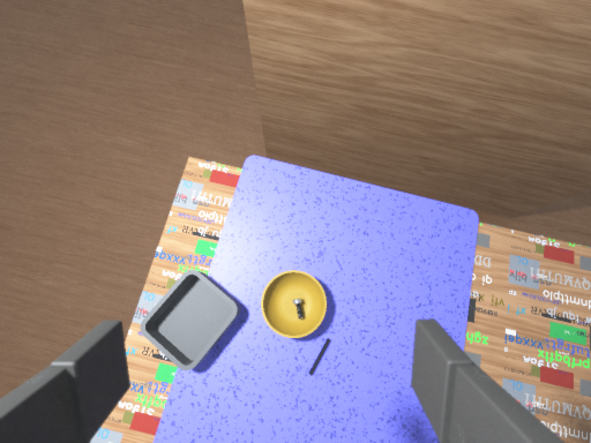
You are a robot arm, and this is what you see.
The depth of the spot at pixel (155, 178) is 1242 mm.
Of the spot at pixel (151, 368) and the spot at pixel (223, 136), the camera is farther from the spot at pixel (223, 136).
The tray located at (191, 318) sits 400 mm from the camera.
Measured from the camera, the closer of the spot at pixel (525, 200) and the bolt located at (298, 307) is the bolt located at (298, 307).
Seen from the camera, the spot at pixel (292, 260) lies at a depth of 425 mm.
